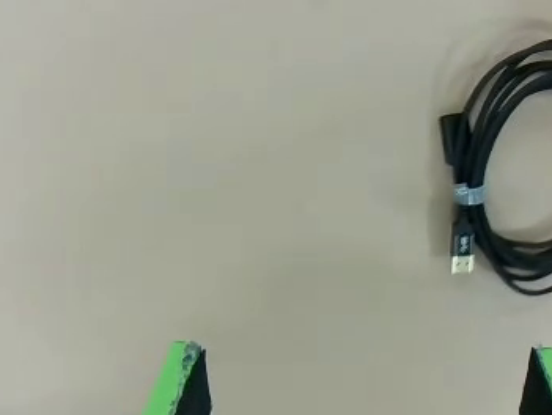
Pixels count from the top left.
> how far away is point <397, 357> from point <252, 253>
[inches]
About 5.0 inches
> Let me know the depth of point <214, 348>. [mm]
About 345 millimeters
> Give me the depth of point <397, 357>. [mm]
About 369 millimeters
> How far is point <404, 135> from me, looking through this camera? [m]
About 0.329 meters
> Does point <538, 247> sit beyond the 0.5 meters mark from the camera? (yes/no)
No
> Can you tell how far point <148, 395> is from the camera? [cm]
About 34.6 centimeters
